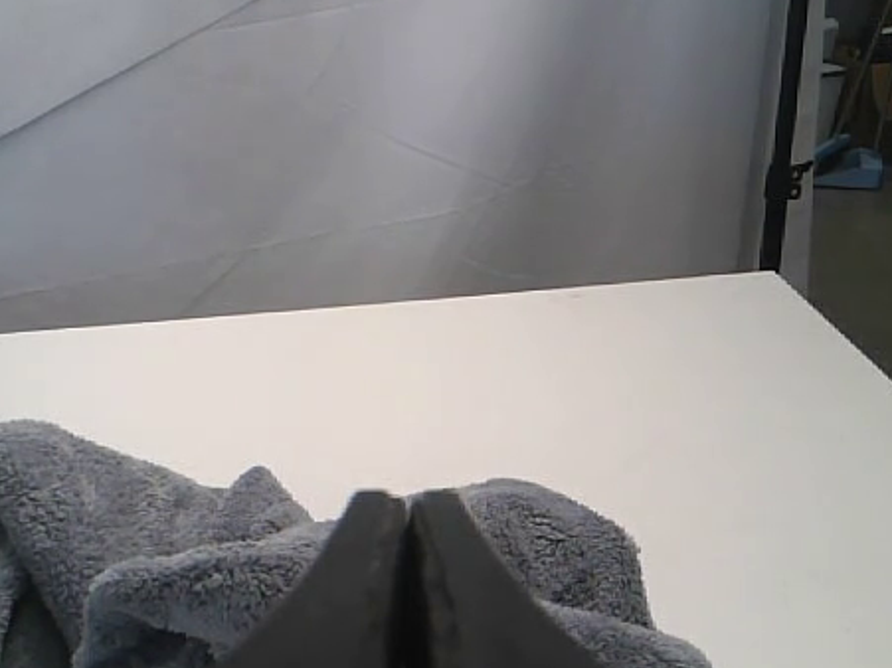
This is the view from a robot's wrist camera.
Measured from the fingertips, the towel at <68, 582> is 5.6 inches away.
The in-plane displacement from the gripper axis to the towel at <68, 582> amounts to 3.1 inches to the left and 2.5 inches down.
